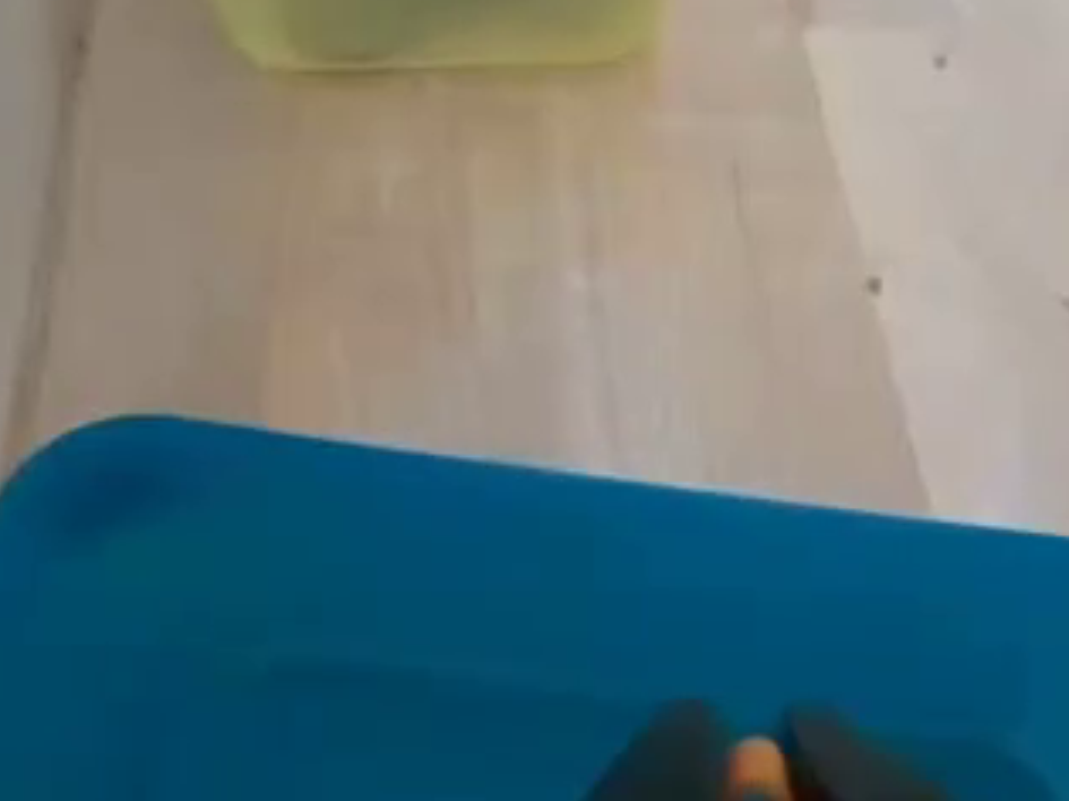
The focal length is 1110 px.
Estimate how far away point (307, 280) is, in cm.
25.2
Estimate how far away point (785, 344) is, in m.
0.254
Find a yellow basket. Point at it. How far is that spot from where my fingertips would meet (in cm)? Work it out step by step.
Where the fingertips would meet: pixel (761, 743), depth ≈ 10.9 cm
Yellow basket: pixel (334, 5), depth ≈ 26.6 cm
Forward = object depth - fingertip depth = 26.6 - 10.9 = 15.7 cm
Right of the fingertips ≈ -8.8 cm
Down from the fingertips ≈ -15.3 cm
Distance = √(forward² + right² + down²) = √(15.7² + (-8.8)² + (-15.3)²) = 23.6 cm
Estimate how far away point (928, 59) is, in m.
0.303
